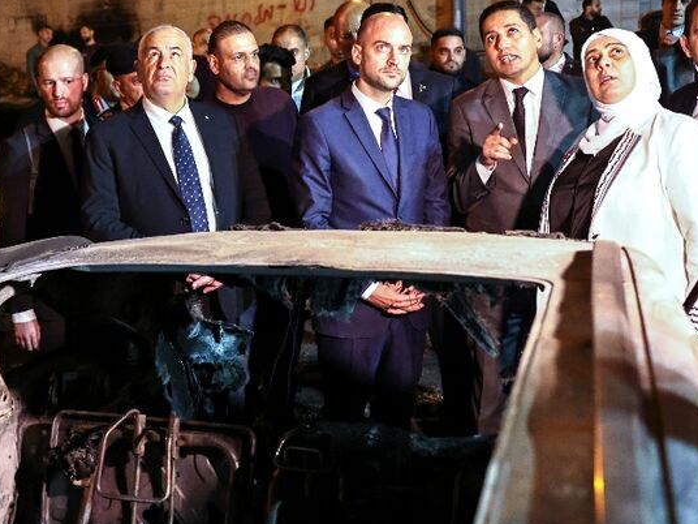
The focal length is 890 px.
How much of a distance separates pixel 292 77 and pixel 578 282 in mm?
4848

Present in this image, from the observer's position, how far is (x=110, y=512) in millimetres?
2648

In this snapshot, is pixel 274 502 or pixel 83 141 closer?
pixel 274 502

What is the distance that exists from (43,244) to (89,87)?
15.4 ft

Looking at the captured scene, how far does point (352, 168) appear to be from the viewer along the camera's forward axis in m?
3.72

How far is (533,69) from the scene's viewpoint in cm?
406

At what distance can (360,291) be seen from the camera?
310 centimetres

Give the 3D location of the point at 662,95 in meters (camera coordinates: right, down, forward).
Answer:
(1.86, -0.99, 5.30)

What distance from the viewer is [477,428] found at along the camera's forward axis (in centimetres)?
307

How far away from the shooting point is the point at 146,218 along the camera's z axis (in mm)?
3863

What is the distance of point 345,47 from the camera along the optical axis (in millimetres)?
6245

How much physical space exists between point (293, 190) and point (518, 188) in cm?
99

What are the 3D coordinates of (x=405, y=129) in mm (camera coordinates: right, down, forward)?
(245, -572, 3858)

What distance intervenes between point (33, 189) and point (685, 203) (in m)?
2.96

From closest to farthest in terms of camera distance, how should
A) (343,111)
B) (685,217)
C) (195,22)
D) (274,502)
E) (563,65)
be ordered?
(274,502) → (685,217) → (343,111) → (563,65) → (195,22)

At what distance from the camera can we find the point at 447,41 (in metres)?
6.29

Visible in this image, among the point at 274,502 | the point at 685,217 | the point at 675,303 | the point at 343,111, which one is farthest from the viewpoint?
the point at 343,111

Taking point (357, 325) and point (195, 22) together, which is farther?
point (195, 22)

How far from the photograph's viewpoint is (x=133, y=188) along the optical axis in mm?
3841

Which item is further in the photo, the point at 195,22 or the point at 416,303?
the point at 195,22

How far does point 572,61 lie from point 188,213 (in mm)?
3280

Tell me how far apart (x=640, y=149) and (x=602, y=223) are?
301 mm

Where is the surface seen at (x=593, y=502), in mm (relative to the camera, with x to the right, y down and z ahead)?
(323, 318, 1193)
